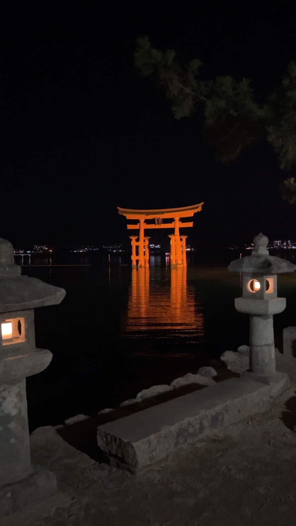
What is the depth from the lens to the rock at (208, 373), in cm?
531.2
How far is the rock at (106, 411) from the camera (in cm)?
425.0
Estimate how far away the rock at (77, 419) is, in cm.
407.8
